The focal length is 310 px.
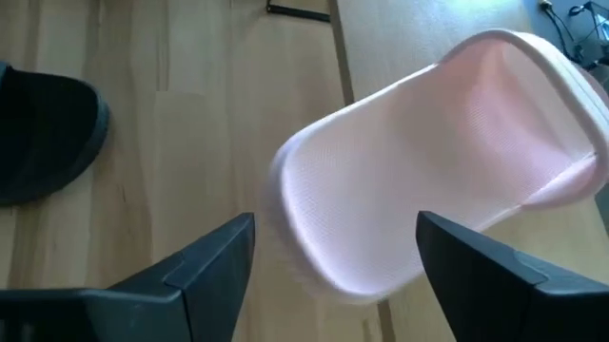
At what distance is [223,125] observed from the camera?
291 mm

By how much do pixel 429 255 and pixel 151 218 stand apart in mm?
224

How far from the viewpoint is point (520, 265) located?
67mm

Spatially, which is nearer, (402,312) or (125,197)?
(125,197)

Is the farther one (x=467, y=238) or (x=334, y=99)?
(x=334, y=99)

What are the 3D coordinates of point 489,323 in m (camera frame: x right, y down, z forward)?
(0.041, 0.035, 0.069)

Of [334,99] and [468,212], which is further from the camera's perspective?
[334,99]

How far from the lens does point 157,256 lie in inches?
9.51

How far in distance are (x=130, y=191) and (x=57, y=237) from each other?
56 millimetres

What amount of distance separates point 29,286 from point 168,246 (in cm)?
8.9

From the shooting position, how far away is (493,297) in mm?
68

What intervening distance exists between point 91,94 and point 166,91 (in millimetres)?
59

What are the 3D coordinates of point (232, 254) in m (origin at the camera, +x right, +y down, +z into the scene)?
(-0.021, 0.022, 0.082)

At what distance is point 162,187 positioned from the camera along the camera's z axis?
10.09 inches

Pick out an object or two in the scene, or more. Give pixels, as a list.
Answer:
- pale pink foam slide sandal (438, 161)

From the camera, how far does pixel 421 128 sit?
0.17 meters

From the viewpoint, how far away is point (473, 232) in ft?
0.29

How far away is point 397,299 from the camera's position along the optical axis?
0.31 m
